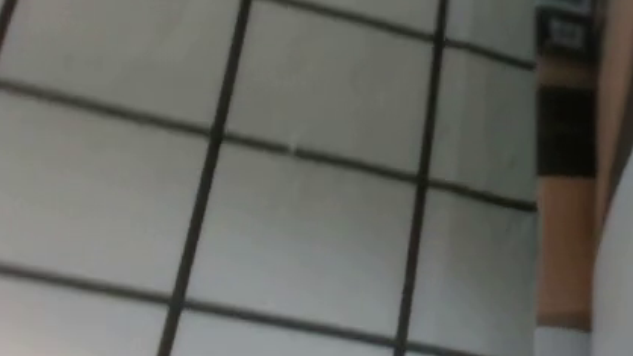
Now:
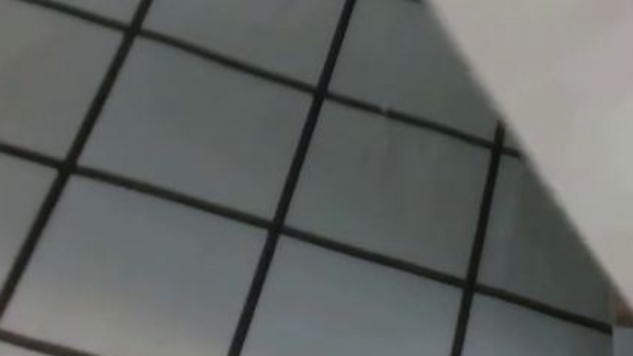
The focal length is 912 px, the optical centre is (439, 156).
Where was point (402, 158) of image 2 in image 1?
[316, 202]
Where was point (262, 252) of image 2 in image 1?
[163, 332]
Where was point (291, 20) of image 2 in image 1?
[175, 50]
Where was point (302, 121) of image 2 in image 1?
[198, 171]
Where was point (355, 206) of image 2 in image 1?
[266, 266]
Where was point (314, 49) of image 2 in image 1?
[205, 82]
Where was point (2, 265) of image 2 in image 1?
out of view
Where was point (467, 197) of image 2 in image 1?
[392, 239]
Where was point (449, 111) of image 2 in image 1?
[365, 140]
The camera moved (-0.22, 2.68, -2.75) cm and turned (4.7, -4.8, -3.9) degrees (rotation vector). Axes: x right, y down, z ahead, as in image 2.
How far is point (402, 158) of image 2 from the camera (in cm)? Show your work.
Same point in image 1: (316, 202)
Lens distortion: small
Without the rotation = (316, 202) rotated by (-4.7, 4.8, 3.9) degrees = (387, 271)
Disparity in y = 271 - 158 = 113 px
Pixels from centre = 271 - 156 = 115 px
Depth = (focal length × move down - pixels from centre × move ahead) / disparity = (912 × 2.68 - 115 × (-2.75)) / 113 = (2444.16 - (-316.25)) / 113 = 2760.41 / 113 = 24.4 cm
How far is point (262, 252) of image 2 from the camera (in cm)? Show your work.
Same point in image 1: (163, 332)
Lens distortion: small
Without the rotation = (163, 332) rotated by (-4.7, 4.8, 3.9) degrees = (227, 389)
Disparity in y = 389 - 252 = 137 px
Pixels from centre = 389 - 156 = 233 px
Depth = (focal length × move down - pixels from centre × move ahead) / disparity = (912 × 2.68 - 233 × (-2.75)) / 137 = (2444.16 - (-640.75)) / 137 = 3084.91 / 137 = 22.5 cm
